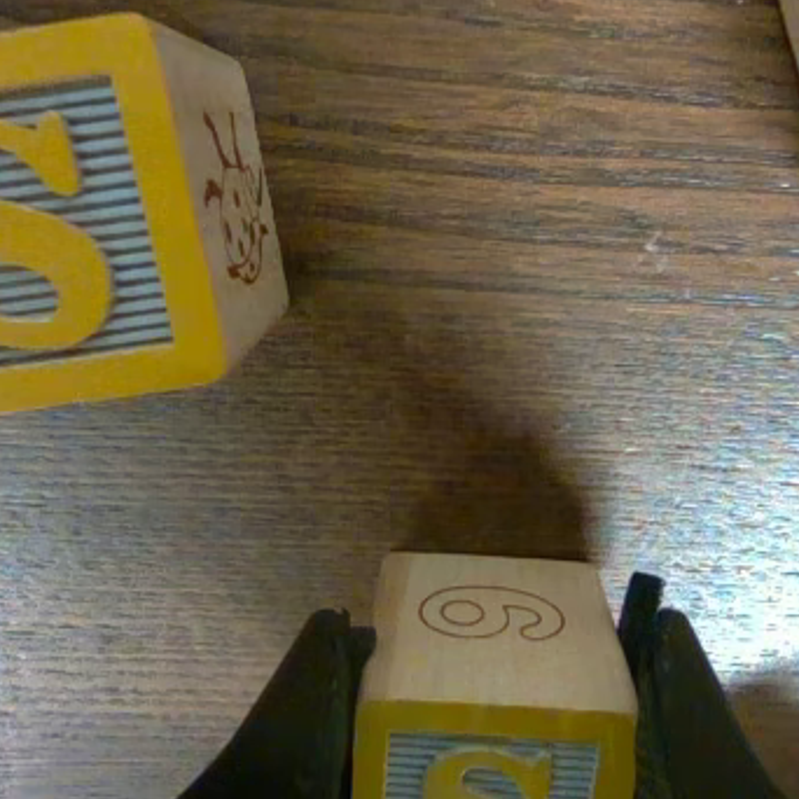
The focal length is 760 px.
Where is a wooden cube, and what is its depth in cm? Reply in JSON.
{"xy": [31, 160], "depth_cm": 6.1}
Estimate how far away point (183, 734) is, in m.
0.117
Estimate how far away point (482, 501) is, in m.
0.107
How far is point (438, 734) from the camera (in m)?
0.071
